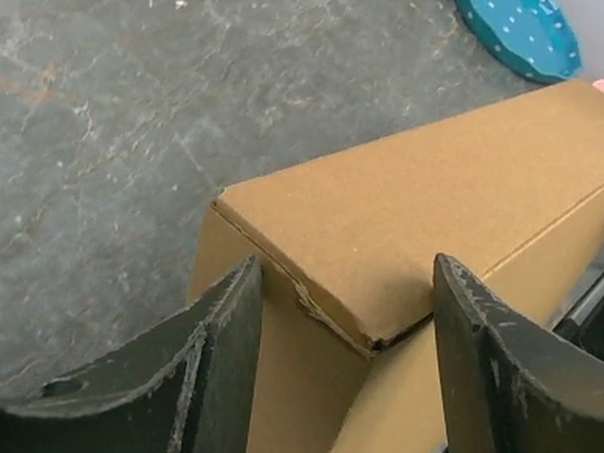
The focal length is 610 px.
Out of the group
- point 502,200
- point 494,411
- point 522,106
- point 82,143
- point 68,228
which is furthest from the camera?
point 82,143

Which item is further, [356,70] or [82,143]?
[356,70]

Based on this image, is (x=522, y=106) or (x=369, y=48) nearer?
(x=522, y=106)

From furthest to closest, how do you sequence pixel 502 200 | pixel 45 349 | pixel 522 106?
pixel 45 349, pixel 522 106, pixel 502 200

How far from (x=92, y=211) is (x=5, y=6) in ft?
0.457

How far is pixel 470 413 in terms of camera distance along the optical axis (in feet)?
0.325

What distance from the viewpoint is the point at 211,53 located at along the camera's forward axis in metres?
0.427

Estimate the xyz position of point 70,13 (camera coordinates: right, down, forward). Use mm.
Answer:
(-144, -133, 383)

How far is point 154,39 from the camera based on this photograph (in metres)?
0.407

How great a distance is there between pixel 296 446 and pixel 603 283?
18.44 inches

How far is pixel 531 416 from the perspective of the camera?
0.066 m

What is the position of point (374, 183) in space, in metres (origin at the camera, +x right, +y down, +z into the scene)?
(0.022, -0.013, 0.184)

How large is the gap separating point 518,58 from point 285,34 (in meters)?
0.283

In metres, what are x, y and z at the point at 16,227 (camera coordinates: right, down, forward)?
(-0.139, 0.000, 0.309)

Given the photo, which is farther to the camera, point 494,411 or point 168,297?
point 168,297

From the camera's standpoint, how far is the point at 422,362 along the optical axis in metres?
0.171

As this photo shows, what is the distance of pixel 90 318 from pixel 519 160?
214 millimetres

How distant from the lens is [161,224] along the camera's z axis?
1.141ft

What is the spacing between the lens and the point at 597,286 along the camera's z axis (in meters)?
0.535

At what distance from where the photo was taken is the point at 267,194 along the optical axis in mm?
165

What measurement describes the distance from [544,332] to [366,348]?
0.167ft

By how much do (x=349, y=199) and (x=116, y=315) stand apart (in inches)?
7.17

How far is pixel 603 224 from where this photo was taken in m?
0.289
